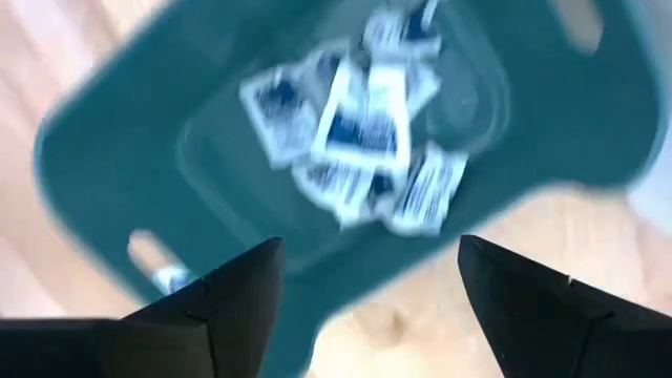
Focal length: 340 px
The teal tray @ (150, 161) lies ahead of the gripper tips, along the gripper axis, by 0.07 metres.
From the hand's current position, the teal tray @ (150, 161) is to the left.
